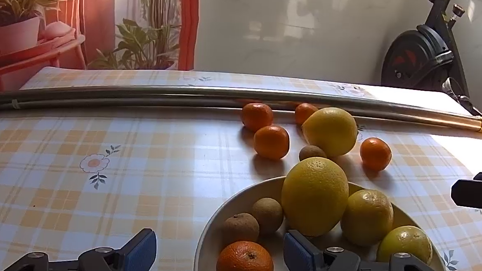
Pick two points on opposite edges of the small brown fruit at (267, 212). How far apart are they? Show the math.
Real span ≈ 2.8 cm
Edges: (260, 198), (276, 230)
Span in pixels = √((276 - 260)² + (230 - 198)²) = 36 px
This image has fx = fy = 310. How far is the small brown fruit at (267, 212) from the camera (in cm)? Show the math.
Depth = focal length × real span / span in pixels = 310 × 2.8 / 36 = 24.1 cm
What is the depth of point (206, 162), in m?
0.317
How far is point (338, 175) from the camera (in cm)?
22.4
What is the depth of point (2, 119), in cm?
35.5
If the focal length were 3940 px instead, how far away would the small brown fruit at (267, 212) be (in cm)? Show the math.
Depth = focal length × real span / span in pixels = 3940 × 2.8 / 36 = 306.4 cm
